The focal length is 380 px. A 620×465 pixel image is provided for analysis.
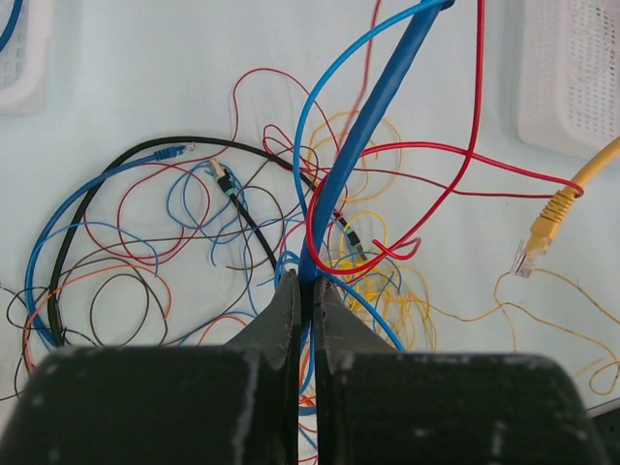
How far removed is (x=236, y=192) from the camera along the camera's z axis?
0.42 m

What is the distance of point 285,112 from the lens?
1.466 ft

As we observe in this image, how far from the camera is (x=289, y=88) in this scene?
0.45 metres

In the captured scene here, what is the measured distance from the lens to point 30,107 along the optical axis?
1.206 feet

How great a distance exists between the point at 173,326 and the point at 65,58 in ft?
0.98

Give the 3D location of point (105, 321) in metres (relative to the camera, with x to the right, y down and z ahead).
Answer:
(-0.206, 0.085, 0.372)

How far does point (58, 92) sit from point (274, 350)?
433 millimetres

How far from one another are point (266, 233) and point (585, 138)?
15.16 inches

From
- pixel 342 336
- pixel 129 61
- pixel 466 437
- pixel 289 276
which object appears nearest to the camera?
pixel 466 437

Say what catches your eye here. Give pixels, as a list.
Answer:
- red wire (451, 188)
- thick blue cable (373, 126)

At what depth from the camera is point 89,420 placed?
0.03 m

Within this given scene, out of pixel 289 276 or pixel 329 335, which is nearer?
pixel 329 335

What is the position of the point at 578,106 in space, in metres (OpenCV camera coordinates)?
(0.402, -0.196, 0.567)

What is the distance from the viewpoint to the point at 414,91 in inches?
19.58

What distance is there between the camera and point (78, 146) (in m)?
0.38

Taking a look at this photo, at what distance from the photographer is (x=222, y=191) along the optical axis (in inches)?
16.39

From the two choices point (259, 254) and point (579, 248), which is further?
point (579, 248)

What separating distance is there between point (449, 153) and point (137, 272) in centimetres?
40.8
